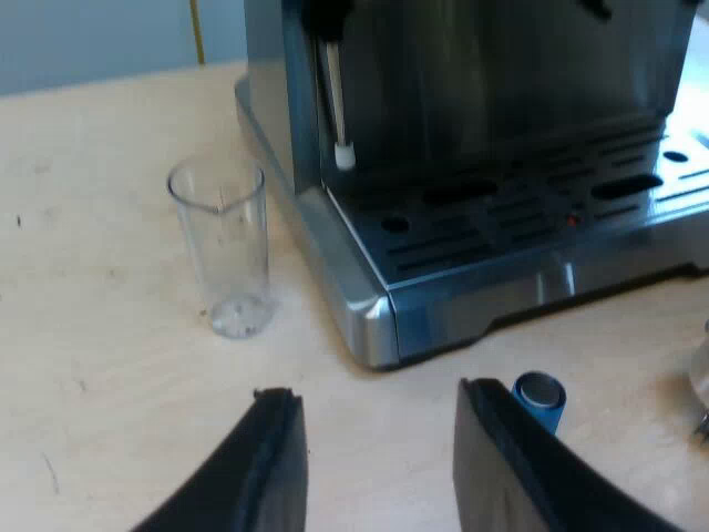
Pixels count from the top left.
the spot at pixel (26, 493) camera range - 35.6 cm.
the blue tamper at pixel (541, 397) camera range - 32.5 cm.
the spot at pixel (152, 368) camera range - 41.8 cm.
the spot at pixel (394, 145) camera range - 46.8 cm.
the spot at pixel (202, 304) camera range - 45.8 cm.
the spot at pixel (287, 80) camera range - 41.3 cm.
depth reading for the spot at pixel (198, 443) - 37.9 cm.
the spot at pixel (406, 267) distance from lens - 40.4 cm.
